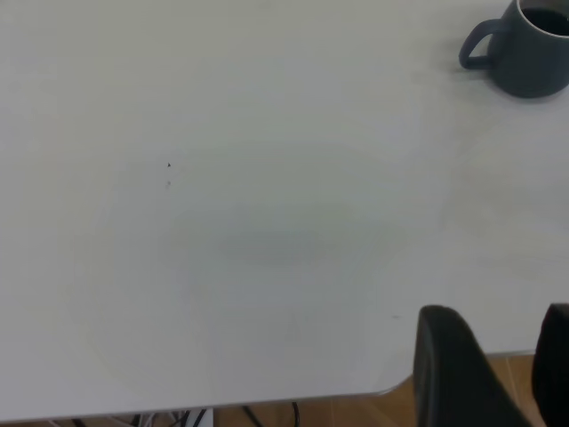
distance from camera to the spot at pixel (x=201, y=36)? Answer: The distance between the lens and the spot at pixel (x=201, y=36) is 613 millimeters.
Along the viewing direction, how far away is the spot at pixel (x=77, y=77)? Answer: The spot at pixel (x=77, y=77) has a depth from the camera of 593 millimeters.
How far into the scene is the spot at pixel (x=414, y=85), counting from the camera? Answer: In camera coordinates, the spot at pixel (x=414, y=85) has a depth of 579 millimeters.
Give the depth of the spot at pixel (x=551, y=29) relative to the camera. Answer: The camera depth at the spot at pixel (x=551, y=29) is 531 millimeters.
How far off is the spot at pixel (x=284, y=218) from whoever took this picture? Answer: Measured from the camera, the spot at pixel (x=284, y=218) is 518 millimeters away.
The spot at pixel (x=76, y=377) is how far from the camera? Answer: Along the camera's viewing axis, the spot at pixel (x=76, y=377) is 462 millimeters out.
